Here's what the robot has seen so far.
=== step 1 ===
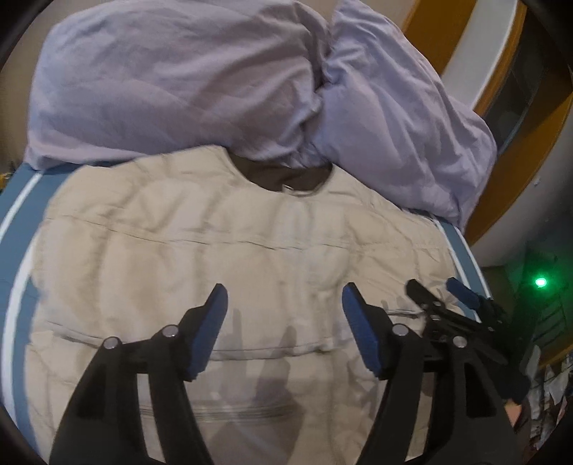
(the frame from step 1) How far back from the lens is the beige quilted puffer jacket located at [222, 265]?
About 0.167m.
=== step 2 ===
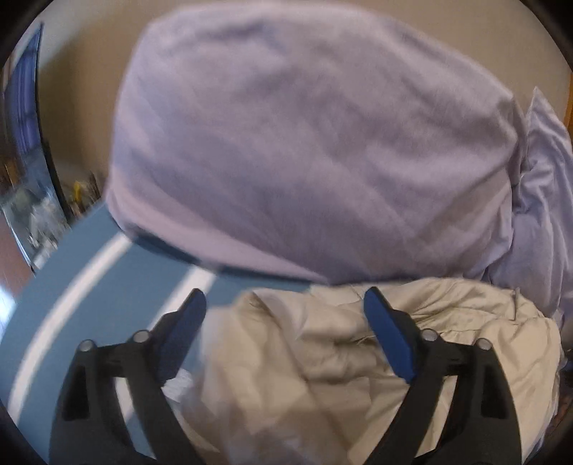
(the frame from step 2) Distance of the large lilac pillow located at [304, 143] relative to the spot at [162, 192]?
About 0.169m.
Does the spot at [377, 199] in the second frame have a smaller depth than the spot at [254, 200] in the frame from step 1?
Yes.
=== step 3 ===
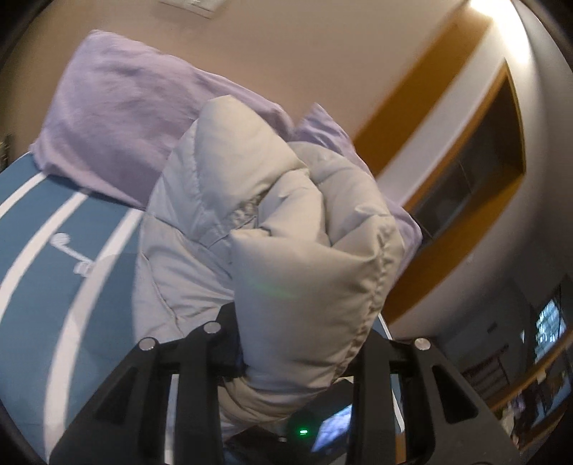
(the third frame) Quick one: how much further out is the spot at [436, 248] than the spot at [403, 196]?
About 0.692m.
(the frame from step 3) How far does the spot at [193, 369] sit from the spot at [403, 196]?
About 0.867m.
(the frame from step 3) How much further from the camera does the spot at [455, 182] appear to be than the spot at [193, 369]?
About 1.102m.
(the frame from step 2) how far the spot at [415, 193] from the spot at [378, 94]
About 0.094m.
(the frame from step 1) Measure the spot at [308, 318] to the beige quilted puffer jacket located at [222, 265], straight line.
About 0.084m.
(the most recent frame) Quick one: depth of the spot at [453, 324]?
About 2.898m.
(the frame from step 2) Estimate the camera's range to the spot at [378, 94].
About 0.151m.
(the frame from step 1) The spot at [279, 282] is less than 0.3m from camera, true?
Yes.
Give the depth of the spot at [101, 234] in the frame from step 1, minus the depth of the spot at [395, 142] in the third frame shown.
-0.459m.
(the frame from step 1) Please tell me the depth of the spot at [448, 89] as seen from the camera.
About 0.374m.
